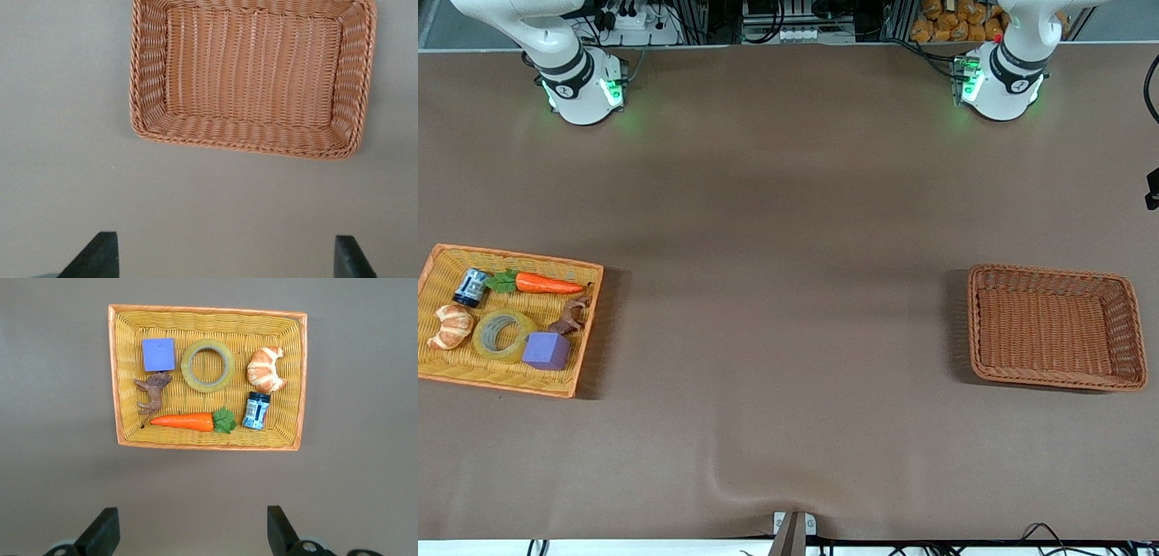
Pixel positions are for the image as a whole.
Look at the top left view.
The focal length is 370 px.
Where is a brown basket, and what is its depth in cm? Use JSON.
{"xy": [149, 65], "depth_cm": 56.4}
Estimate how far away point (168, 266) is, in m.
0.649
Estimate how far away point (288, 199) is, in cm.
61.9
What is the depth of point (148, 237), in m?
0.643
